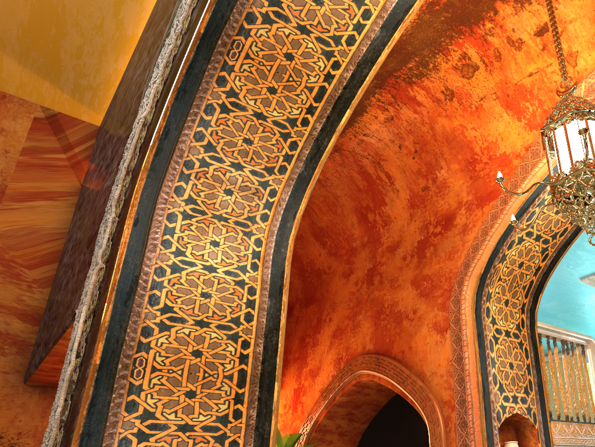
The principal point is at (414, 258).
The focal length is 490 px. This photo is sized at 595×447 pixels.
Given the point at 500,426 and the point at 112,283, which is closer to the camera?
the point at 112,283

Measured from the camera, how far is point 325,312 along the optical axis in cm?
731

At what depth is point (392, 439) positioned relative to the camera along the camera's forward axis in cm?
669

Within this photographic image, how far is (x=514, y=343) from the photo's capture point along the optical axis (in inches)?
213

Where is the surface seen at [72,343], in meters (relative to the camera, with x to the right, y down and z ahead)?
(-1.91, 0.47, 2.75)

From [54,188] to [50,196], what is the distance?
135 millimetres

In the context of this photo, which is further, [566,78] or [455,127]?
[455,127]

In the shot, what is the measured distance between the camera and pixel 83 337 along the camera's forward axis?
123 inches

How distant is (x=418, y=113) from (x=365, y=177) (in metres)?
1.26

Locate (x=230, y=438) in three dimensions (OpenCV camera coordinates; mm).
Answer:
(-1147, 1121, 3097)

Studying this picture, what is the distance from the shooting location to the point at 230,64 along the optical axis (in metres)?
3.18

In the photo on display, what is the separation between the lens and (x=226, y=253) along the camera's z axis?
11.5ft

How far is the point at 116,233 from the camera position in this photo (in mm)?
3320

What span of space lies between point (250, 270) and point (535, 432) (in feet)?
11.2

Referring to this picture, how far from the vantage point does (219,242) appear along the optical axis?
349 centimetres

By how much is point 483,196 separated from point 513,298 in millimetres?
1198

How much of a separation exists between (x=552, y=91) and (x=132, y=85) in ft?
14.2

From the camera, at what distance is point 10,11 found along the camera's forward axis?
636cm

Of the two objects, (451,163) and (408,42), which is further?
(451,163)

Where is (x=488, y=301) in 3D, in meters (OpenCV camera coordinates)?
(0.78, 0.45, 5.31)

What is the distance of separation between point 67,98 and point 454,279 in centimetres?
658

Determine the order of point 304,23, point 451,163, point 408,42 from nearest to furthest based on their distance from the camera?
point 304,23
point 408,42
point 451,163

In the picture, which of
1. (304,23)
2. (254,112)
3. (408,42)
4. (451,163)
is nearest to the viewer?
(304,23)
